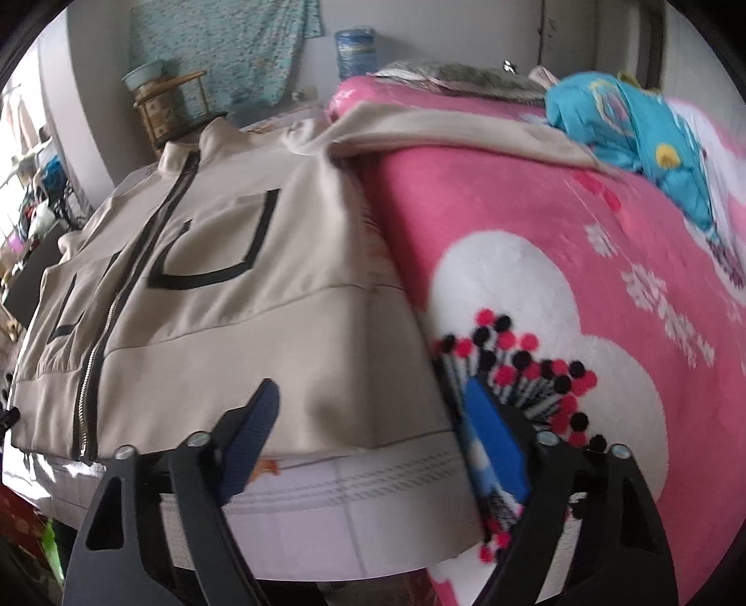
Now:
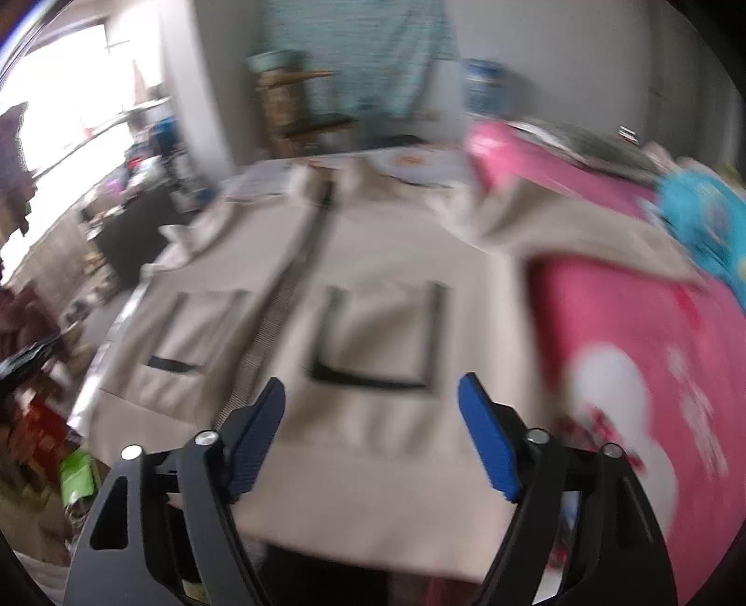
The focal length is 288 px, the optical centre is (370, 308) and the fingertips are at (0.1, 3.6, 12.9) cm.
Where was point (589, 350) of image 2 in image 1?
[471, 242]
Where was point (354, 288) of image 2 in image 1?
[201, 216]
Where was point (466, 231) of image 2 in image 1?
[304, 148]
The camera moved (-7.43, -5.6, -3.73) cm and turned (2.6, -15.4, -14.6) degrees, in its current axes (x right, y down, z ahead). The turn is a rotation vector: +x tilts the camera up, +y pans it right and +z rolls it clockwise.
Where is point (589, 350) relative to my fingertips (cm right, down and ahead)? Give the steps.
Match in image 1: (471, 242)
Lens distortion: too large to triangulate
Depth by eye ≈ 19.9 cm
Right of the camera ≈ 19.5 cm
Down from the camera ≈ 3.8 cm
Offset = (right, down, depth) − fingertips = (19.5, 3.8, 19.9) − (0.1, 3.6, 12.9) = (19.4, 0.2, 7.0) cm
Between the fingers? no
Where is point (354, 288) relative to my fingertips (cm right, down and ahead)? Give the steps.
Match in image 1: (201, 216)
Lens distortion: too large to triangulate
Depth by eye ≈ 30.4 cm
Right of the camera = (x − centre x) × depth ÷ focal length = (354 − 370) × 30.4 ÷ 288 = -1.7 cm
Down from the camera = (y − centre y) × depth ÷ focal length = (288 − 308) × 30.4 ÷ 288 = -2.1 cm
Offset = (right, down, depth) − fingertips = (-1.7, -2.1, 30.4) − (0.1, 3.6, 12.9) = (-1.8, -5.7, 17.5) cm
Between the fingers? no
